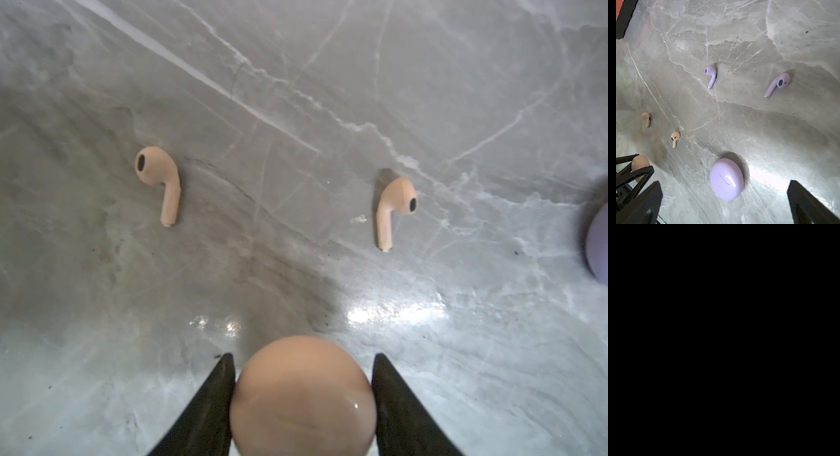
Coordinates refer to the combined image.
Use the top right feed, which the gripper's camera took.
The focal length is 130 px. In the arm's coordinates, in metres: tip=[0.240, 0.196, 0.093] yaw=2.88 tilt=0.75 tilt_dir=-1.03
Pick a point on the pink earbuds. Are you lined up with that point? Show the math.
Pink earbuds: at (646, 118)
Going straight down, the gripper lands at: (760, 159)
Offset right in the image ≈ -0.259 m
Offset up in the image ≈ 0.046 m
Image right, in the arm's axes = (cos(yaw), sin(yaw)) = (cos(2.88), sin(2.88)) = (-0.966, 0.259)
Image up, in the arm's axes = (-sin(yaw), cos(yaw)) = (-0.259, -0.966)
Move = offset right × image right + offset up × image up = -0.259 × (-0.966, 0.259) + 0.046 × (-0.259, -0.966) = (0.238, -0.112) m
Target = tip + move = (0.240, 0.196) + (0.238, -0.112) = (0.478, 0.084) m
Length of the move = √(0.238² + (-0.112)²) = 0.263 m
Lined up (within 0.02 m)? 0.263 ≥ 0.02, so no
